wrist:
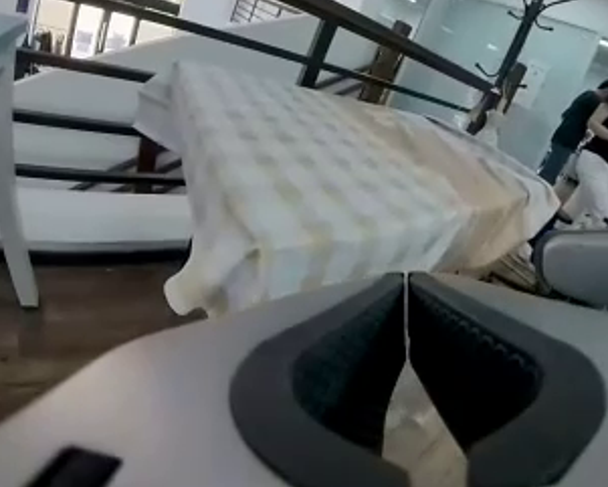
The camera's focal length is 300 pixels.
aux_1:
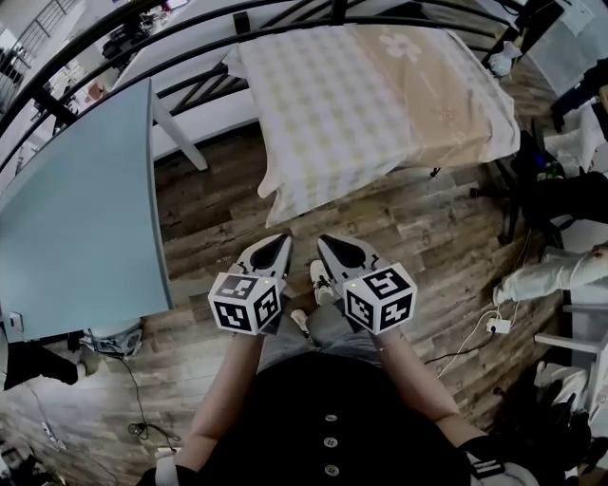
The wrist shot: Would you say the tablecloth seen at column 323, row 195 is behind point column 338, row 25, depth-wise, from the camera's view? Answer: Nope
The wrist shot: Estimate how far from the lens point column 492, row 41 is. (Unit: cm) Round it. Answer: 289
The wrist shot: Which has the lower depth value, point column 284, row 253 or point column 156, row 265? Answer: point column 284, row 253
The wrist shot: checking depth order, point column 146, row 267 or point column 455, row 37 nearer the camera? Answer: point column 146, row 267
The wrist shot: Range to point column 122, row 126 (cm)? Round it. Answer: 89
